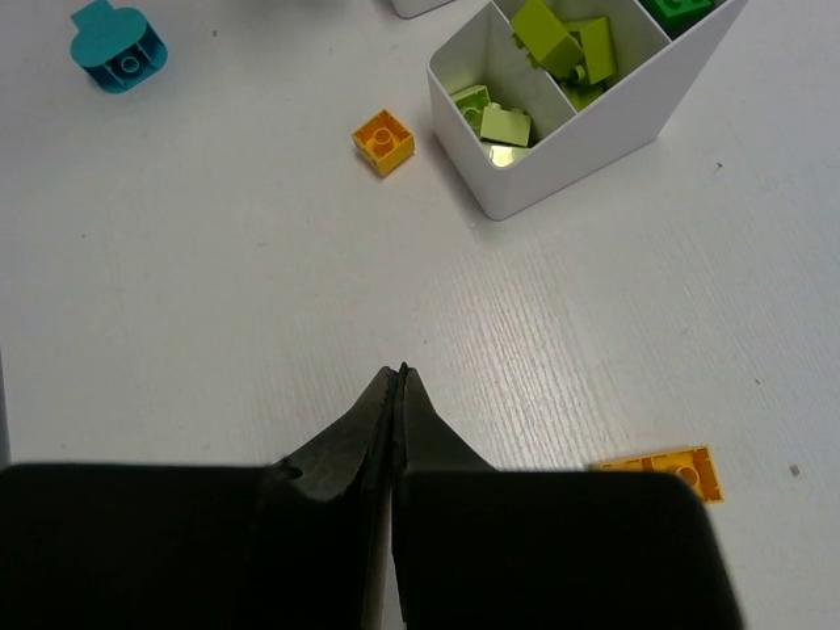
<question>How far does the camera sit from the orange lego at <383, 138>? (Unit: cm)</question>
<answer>37.0</answer>
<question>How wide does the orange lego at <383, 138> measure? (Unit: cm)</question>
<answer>3.6</answer>
